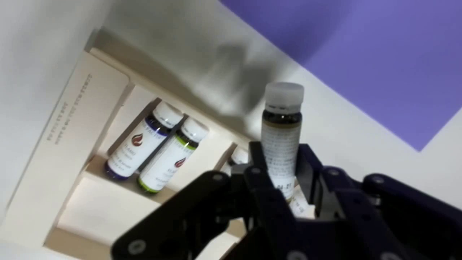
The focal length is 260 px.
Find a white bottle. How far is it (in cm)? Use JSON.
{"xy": [282, 103], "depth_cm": 15.3}
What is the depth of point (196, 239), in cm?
10.2
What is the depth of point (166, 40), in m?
0.211
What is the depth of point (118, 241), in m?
0.084
